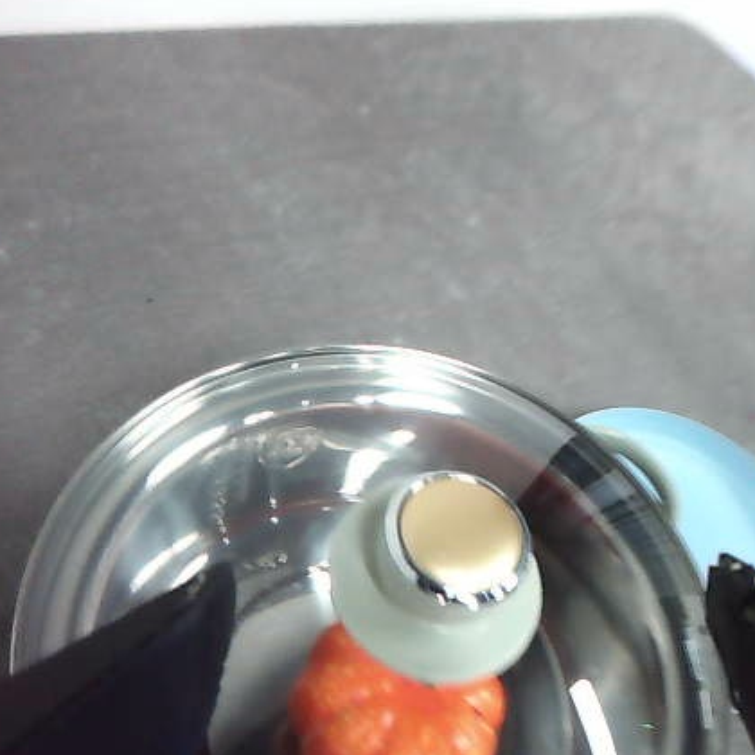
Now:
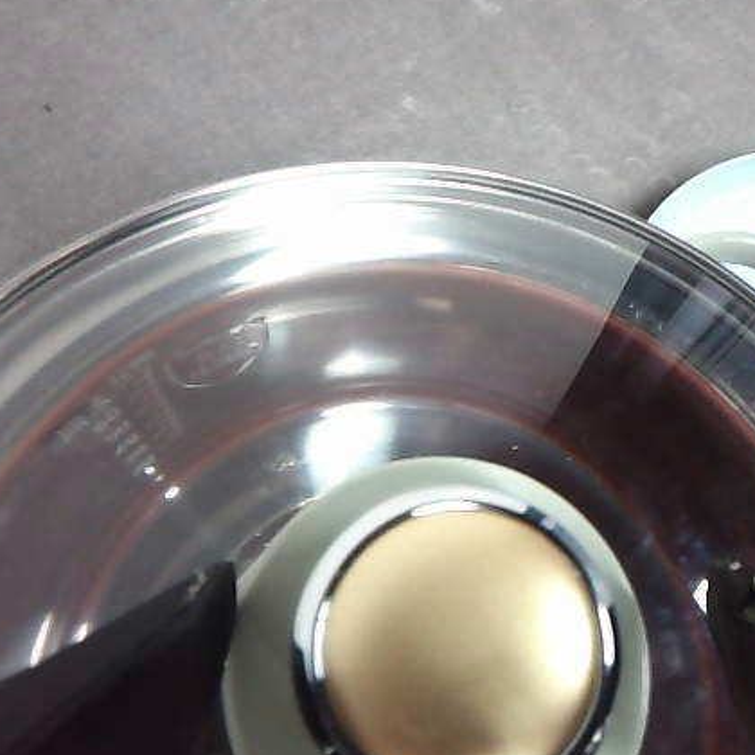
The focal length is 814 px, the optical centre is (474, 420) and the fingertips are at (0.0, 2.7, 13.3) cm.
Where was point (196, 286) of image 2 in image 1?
[298, 399]
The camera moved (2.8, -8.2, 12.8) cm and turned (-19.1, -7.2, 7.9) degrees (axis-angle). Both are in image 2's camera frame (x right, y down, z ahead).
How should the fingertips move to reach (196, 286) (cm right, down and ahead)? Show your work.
Match in image 1: (298, 399)
Lens distortion: small
Corrected for the turn = (298, 399) rotated by (19.1, 7.2, -7.9) degrees = (375, 137)
Disparity in x = 375 − 196 = 179 px
Pixels from centre = 375 − 474 = -99 px
Depth = (focal length × move right − pixels from centre × move ahead) / disparity = (814 × 2.8 − (-99) × 12.8) / 179 = (2279.2 − (-1267.2)) / 179 = 3546.4 / 179 = 19.8 cm
Right of the camera = (x − centre x) × depth / focal length = (196 − 474) × 19.8 / 814 = -6.8 cm
Down from the camera = (y − centre y) × depth / focal length = (286 − 420) × 19.8 / 814 = -3.3 cm
Offset = (right, down, depth) − fingertips = (-6.8, -3.3, 19.8) − (0.0, 2.7, 13.3) = (-6.8, -6.0, 6.5) cm
Between the fingers? no
